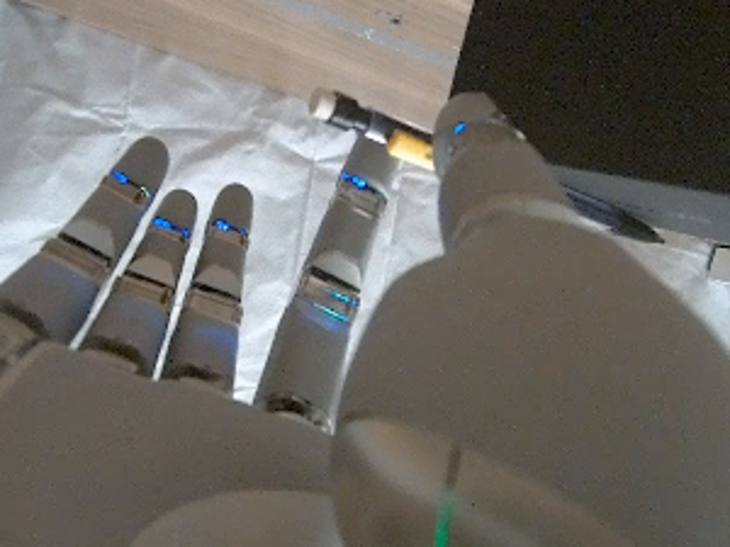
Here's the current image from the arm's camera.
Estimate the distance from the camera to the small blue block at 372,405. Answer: Not found.
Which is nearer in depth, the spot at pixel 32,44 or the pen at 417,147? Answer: The pen at 417,147.
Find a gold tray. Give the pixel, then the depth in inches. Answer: Not in view.
